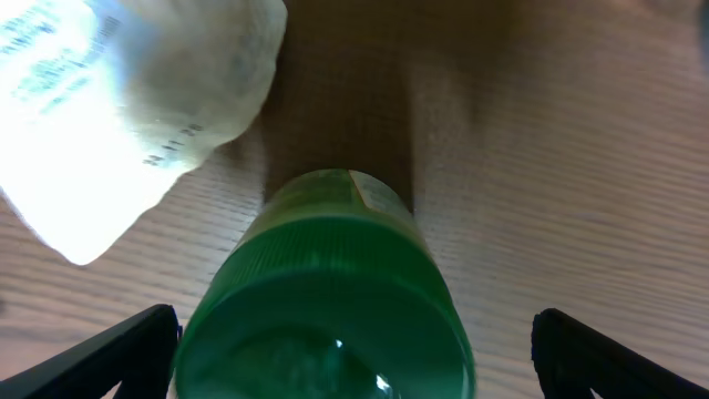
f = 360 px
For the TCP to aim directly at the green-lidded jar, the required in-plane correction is 0.5 cm to the left and 1.9 cm up.
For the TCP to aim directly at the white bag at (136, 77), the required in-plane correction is 5.8 cm to the left and 6.0 cm up.
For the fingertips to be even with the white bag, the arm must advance 3.0 cm.
